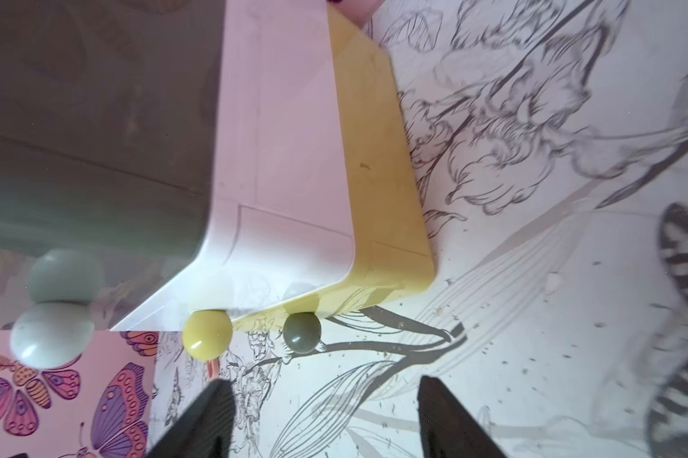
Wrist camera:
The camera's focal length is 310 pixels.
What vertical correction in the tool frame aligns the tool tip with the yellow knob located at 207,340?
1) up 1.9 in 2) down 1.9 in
2
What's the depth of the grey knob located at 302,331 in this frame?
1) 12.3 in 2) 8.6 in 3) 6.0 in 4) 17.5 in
2
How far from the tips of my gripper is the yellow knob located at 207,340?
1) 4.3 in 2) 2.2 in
1
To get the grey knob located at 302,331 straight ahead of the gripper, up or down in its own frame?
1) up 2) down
2
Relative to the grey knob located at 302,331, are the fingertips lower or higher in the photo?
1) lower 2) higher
1
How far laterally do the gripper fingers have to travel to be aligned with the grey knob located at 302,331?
left 0.7 in
